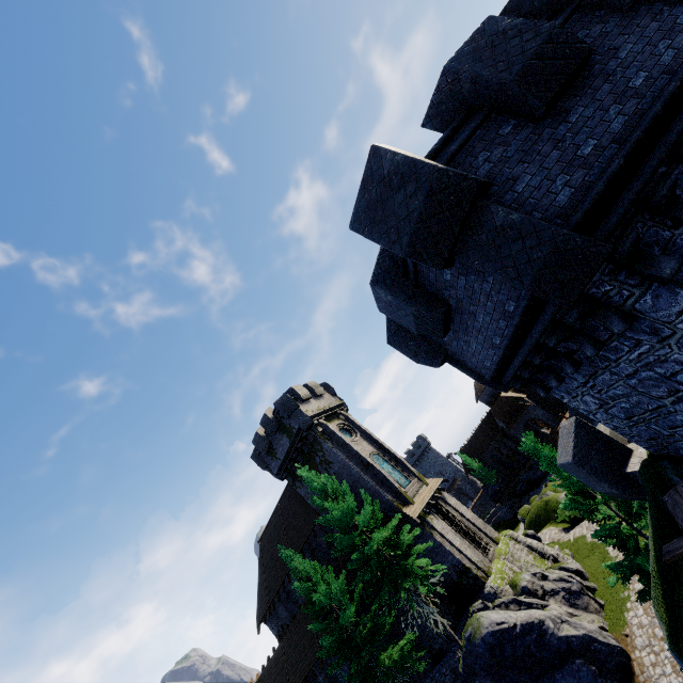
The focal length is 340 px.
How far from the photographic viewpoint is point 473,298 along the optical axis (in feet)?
20.5

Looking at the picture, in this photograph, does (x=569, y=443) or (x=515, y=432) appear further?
(x=515, y=432)

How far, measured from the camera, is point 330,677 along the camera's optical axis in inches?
1011

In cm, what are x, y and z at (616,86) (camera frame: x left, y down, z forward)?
(-418, -387, 520)

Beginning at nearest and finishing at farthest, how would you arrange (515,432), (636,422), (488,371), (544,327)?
1. (544,327)
2. (636,422)
3. (488,371)
4. (515,432)

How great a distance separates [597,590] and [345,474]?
57.2 feet

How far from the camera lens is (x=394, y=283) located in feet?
24.7

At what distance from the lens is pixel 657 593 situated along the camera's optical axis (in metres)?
6.25

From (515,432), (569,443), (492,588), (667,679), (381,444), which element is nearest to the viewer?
(569,443)

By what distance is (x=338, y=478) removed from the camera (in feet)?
91.4

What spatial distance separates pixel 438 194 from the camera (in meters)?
4.95

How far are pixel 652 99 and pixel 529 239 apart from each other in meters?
2.89

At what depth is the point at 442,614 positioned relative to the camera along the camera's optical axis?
22125 millimetres

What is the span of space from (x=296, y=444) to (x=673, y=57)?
28956 millimetres

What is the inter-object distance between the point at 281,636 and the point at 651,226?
41898 mm

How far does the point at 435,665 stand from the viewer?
21109 mm

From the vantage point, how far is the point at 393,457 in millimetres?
30031

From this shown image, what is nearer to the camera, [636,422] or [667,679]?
[636,422]

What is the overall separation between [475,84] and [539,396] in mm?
61072

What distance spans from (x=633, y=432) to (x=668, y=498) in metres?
2.46

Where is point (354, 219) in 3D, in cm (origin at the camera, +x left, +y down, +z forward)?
(-23, -209, 585)

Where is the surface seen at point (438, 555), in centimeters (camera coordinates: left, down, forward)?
(-671, 1487, 2373)

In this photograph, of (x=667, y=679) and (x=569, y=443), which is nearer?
(x=569, y=443)
